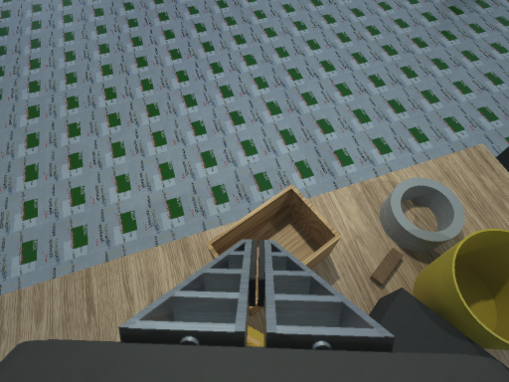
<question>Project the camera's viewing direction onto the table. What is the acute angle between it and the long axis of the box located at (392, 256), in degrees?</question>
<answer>45</answer>
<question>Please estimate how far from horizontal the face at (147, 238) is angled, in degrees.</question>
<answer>0</answer>
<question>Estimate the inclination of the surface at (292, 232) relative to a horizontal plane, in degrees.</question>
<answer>0</answer>
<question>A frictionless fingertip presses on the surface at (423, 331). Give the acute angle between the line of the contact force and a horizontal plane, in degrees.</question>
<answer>90</answer>
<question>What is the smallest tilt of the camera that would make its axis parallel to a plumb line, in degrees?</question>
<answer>29</answer>
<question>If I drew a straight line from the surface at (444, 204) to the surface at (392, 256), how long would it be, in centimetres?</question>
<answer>11.7</answer>
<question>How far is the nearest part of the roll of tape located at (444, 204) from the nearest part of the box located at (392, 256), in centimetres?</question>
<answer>1.5</answer>
